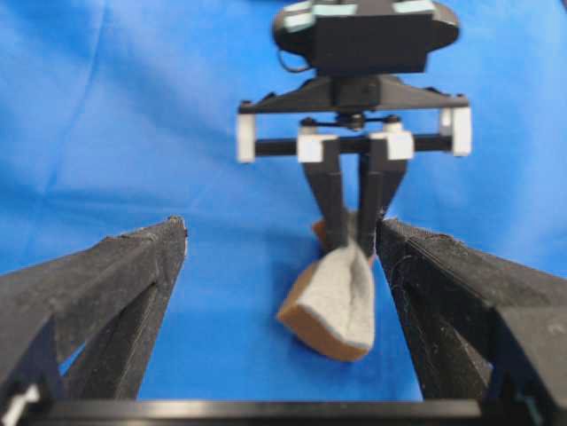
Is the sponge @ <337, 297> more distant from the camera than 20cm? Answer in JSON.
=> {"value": true}
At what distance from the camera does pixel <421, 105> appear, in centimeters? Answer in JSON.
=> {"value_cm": 32.2}
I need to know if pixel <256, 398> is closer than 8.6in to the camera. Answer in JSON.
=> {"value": false}
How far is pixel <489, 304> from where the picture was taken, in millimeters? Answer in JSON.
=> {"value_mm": 93}
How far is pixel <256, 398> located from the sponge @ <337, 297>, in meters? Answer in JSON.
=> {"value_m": 0.082}
